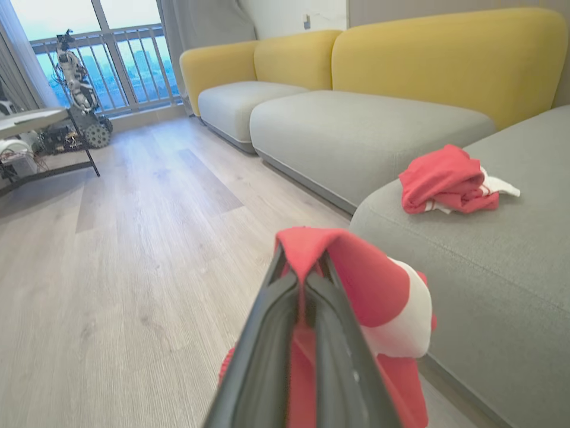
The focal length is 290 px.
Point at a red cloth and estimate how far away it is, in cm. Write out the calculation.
Location: (442, 179)
Endpoints: (444, 147), (451, 208)
Apparent size = sqrt((451 - 444)^2 + (208 - 147)^2) = 61 px
True size: about 10.8 cm
Depth = focal length * true size / apparent size = 290 * 10.8 / 61 = 51.3 cm
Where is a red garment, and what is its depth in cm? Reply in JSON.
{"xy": [386, 293], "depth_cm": 11.5}
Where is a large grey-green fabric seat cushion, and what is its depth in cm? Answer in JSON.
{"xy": [563, 302], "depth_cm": 35.3}
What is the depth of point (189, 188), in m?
1.624
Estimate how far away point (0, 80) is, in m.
2.354
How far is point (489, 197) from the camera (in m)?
0.481
